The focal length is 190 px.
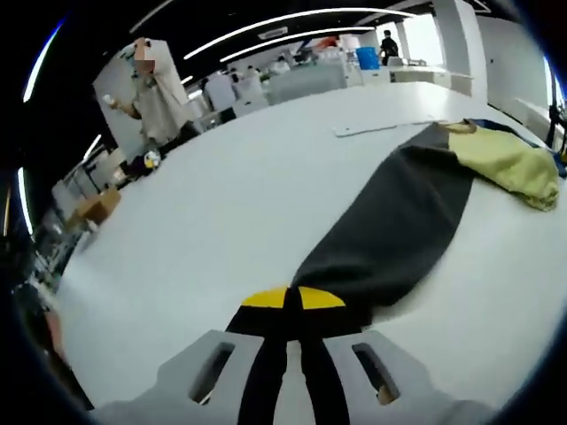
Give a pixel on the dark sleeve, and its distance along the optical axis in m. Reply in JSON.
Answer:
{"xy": [391, 230], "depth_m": 0.149}

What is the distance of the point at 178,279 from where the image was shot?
197mm

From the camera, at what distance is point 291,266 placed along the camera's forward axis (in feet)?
0.56

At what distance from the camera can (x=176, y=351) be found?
12.3cm

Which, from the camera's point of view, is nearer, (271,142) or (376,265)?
(376,265)

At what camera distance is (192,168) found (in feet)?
1.63

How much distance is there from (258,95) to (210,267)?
230.1 centimetres

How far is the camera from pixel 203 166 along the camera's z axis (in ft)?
1.53

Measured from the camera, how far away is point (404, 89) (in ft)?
1.89

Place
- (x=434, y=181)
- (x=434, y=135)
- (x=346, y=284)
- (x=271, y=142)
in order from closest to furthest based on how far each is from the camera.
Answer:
(x=346, y=284), (x=434, y=181), (x=434, y=135), (x=271, y=142)

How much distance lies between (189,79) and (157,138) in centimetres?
508.9

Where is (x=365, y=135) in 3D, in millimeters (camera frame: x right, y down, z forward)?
(144, -142, 325)

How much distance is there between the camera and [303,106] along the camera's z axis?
63.5cm

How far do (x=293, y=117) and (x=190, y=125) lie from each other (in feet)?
2.77

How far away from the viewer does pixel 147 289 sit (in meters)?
0.20

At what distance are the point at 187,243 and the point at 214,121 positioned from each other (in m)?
3.26

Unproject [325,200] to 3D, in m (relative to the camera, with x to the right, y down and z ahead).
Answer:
(0.041, -0.010, 0.223)
